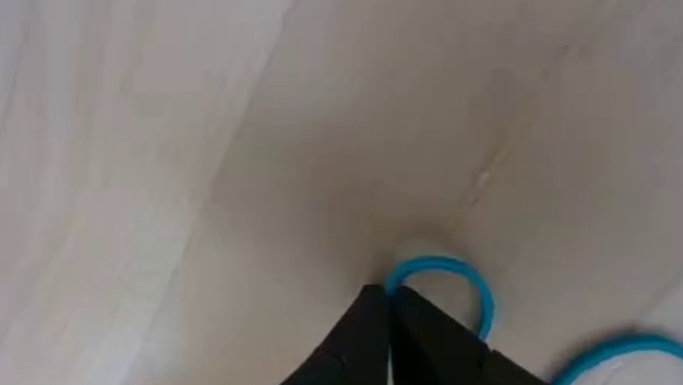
What distance separates the spot at x=499, y=382 from the camera?
63 millimeters from the camera.
What distance separates the spot at x=301, y=274 from the camera?
107 millimeters from the camera.
What distance separates the spot at x=590, y=295 from the camera?
101 millimeters from the camera.
What distance separates the spot at x=256, y=59 from the camera?
94 millimeters from the camera.
